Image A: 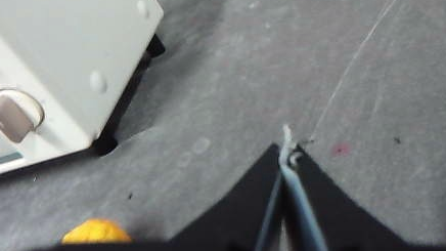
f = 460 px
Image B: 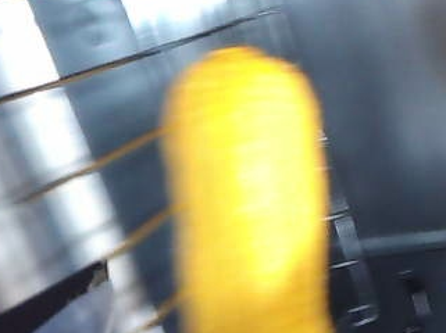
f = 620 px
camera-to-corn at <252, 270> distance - 18.9 cm.
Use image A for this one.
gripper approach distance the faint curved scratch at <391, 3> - 28.0 cm.
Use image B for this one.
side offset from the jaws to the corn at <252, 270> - Left by 1.5 cm.
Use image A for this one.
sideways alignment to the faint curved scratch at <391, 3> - Right by 9.2 cm.
